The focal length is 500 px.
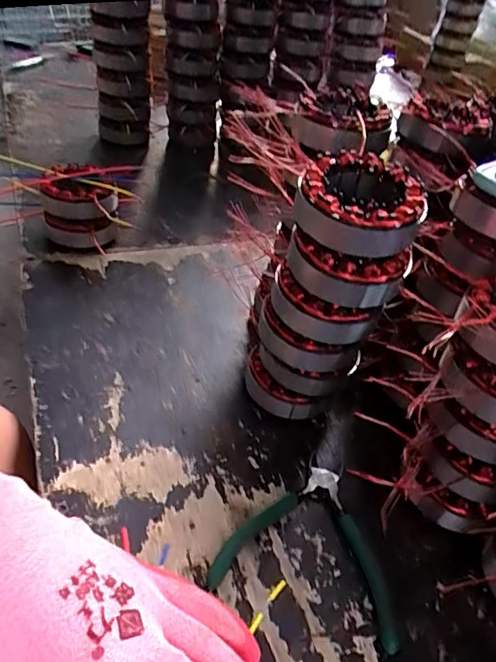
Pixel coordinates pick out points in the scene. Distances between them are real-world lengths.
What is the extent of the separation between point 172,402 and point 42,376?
0.126 m

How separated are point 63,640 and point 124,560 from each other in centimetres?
5.3

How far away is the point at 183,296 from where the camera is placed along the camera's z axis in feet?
1.976

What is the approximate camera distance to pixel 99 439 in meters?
0.430

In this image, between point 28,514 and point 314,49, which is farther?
point 314,49

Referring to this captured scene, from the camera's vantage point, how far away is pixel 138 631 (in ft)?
0.743

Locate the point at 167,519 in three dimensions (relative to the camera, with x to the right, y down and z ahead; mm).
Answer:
(-61, 144, 386)

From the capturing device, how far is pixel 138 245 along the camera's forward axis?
65.3cm

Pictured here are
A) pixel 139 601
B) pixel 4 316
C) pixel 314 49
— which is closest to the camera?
pixel 139 601

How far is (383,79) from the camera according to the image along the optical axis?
1455mm

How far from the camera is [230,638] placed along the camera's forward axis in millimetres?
258

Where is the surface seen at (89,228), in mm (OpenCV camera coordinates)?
(-187, -121, 594)

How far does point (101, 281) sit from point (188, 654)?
438 mm

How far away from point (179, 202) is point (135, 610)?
725 mm

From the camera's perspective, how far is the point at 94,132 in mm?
944

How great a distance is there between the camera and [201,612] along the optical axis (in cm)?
25.6

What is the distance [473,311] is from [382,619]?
0.727 feet

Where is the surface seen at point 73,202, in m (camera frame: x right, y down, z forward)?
(-0.203, -0.149, 0.588)

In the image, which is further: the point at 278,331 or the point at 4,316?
the point at 4,316

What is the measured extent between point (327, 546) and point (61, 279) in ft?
1.366

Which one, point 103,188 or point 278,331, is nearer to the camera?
point 278,331

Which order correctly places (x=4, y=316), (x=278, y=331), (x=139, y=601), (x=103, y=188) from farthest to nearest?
(x=4, y=316), (x=103, y=188), (x=278, y=331), (x=139, y=601)

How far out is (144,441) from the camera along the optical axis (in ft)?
1.415
